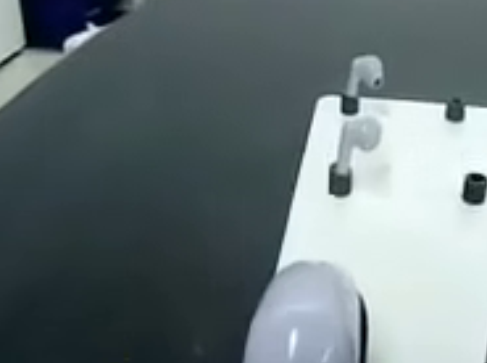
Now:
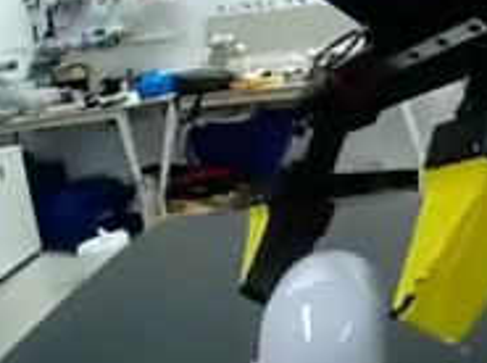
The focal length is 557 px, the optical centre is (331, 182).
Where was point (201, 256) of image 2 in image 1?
[245, 2]
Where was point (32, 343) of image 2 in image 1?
[66, 69]
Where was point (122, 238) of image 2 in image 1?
[111, 32]
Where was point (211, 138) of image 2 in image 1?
out of view
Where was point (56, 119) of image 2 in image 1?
out of view
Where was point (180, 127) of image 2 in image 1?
out of view
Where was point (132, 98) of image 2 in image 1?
out of view
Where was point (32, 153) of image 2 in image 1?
out of view
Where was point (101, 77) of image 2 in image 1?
out of view
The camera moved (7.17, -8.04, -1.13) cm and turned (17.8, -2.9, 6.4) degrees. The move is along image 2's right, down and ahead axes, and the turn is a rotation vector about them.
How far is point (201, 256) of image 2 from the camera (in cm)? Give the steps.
In image 1: (245, 2)
Lens distortion: too large to triangulate
Depth by eye ≈ 59.4 cm
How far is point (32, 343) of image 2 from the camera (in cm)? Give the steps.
In image 1: (66, 69)
Lens distortion: too large to triangulate
Depth by eye ≈ 42.1 cm
